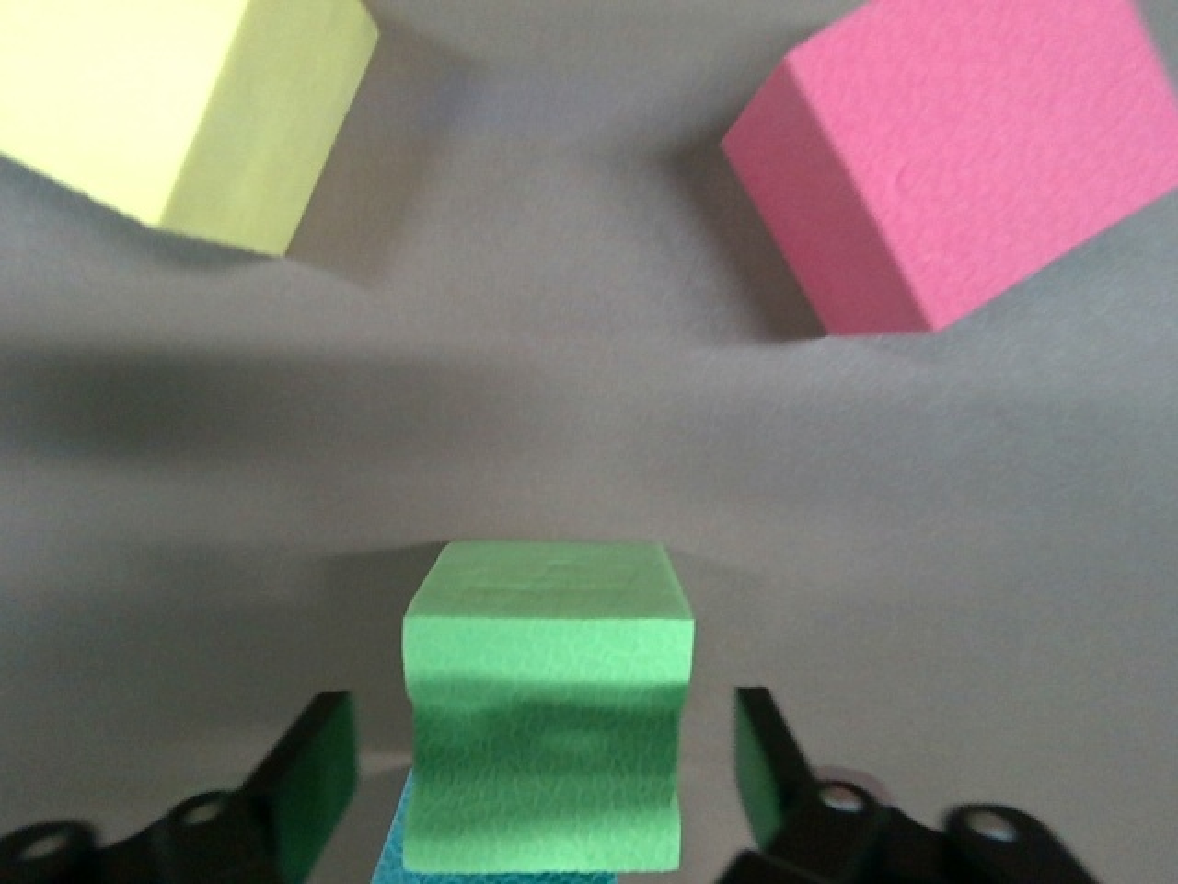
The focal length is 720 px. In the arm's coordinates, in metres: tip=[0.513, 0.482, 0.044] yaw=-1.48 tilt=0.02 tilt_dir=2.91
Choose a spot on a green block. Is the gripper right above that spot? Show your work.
Green block: at (545, 721)
Spot straight below the gripper: (546, 704)
Gap right in the image ≈ 0.001 m
Gap up in the image ≈ 0.006 m (as if seen from straight overhead; perspective puts the point's pixel below the landing spot)
Image right, in the arm's axes = (cos(yaw), sin(yaw)) = (cos(-1.48), sin(-1.48)) = (0.091, -0.996)
Image up, in the arm's axes = (-sin(yaw), cos(yaw)) = (0.996, 0.091)
Move = gap right · image right + gap up · image up = 0.001 · (0.091, -0.996) + 0.006 · (0.996, 0.091) = (0.006, 0.000) m
Target = tip + move = (0.513, 0.482) + (0.006, 0.000) = (0.519, 0.482) m
Length of the move = √(0.006² + 0.000²) = 0.006 m
Lined up (within 0.02 m)? 0.006 < 0.02, so yes
